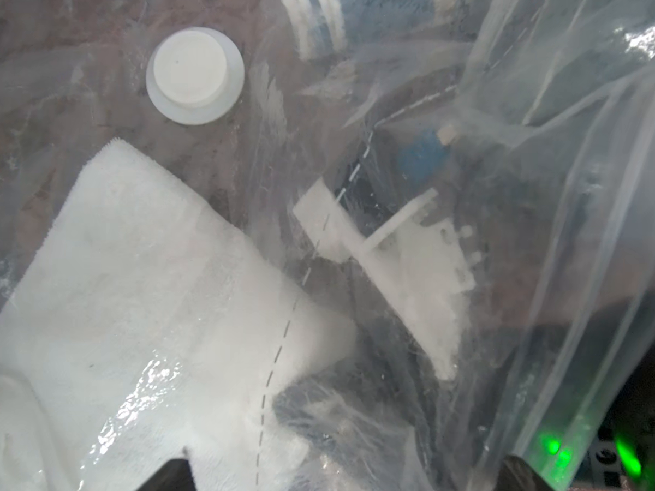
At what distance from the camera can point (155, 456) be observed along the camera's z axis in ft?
0.62

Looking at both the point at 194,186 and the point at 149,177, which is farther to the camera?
the point at 194,186

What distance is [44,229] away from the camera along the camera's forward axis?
8.66 inches

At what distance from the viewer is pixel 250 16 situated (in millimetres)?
223

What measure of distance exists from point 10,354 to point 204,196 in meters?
0.12

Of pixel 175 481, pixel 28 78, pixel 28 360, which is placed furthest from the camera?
pixel 28 78

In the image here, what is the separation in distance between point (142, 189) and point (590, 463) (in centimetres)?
22.4

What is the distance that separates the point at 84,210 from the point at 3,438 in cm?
11.8

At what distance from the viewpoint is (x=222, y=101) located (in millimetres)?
213

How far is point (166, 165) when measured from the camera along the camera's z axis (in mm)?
222

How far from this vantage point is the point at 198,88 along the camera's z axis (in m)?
0.21

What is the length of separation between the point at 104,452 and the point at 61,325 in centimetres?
6.5

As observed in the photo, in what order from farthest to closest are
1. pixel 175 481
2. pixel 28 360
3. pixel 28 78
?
1. pixel 28 78
2. pixel 28 360
3. pixel 175 481

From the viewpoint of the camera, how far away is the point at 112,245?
0.637 feet

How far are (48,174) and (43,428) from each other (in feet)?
0.43

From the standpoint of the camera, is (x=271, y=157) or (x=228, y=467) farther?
(x=271, y=157)

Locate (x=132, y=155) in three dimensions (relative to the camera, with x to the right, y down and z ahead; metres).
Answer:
(-0.099, -0.043, 0.196)

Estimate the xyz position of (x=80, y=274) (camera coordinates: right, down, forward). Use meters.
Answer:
(-0.125, 0.015, 0.192)

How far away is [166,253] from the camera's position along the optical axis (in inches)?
7.81

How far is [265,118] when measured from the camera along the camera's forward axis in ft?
0.73

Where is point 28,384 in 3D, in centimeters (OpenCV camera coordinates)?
(-15.1, 6.6, 18.8)

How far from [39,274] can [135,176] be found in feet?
0.21
